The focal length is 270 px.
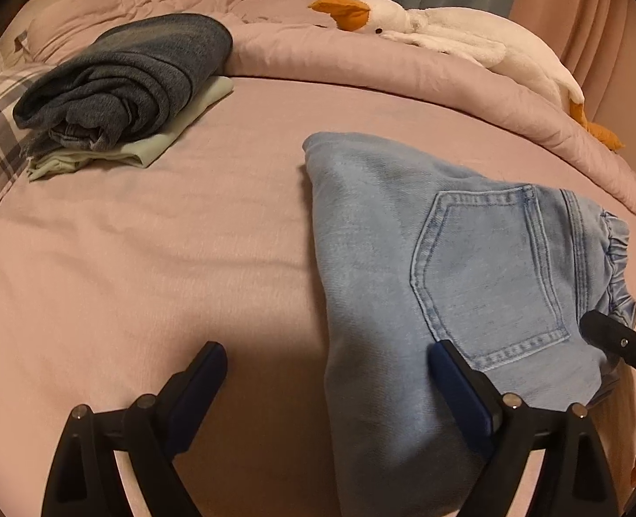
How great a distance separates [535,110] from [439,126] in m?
0.226

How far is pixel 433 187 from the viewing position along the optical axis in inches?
4.82

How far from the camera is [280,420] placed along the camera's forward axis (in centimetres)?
9.1

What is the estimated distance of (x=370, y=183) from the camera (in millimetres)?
119

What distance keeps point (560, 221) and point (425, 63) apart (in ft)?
0.959

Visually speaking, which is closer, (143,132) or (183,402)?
(183,402)

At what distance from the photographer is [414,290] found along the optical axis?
109 mm

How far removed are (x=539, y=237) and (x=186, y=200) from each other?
0.717 ft

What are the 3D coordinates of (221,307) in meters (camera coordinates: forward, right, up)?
(0.118, -0.045, -0.022)

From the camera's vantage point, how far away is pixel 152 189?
16.2 cm

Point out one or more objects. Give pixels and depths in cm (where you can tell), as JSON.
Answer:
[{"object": "pink bed sheet", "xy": [153, 270], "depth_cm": 12.5}, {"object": "white plush goose", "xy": [440, 27]}, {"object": "pale green garment", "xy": [151, 144], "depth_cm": 17.9}, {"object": "rolled pink duvet", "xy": [418, 76], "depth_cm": 28.2}]

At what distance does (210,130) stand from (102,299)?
17.4 centimetres

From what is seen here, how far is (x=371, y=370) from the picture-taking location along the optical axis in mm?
81

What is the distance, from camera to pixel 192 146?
0.646 feet

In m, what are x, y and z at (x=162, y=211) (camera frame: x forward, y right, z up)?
(0.150, -0.099, 0.031)

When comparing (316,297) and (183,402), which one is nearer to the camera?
(183,402)

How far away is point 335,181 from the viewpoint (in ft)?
0.389

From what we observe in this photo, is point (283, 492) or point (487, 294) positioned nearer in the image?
point (283, 492)
